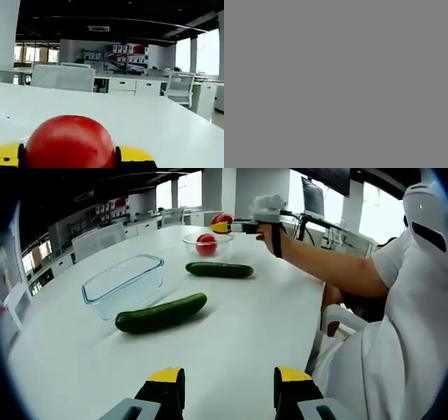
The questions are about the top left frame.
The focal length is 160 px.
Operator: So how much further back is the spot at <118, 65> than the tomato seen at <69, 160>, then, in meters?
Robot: 6.44 metres
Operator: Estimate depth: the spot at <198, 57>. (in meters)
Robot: 5.41 metres
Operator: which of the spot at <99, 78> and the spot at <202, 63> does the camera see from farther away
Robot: The spot at <202, 63>
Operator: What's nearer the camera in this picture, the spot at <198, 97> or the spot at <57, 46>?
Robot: The spot at <198, 97>
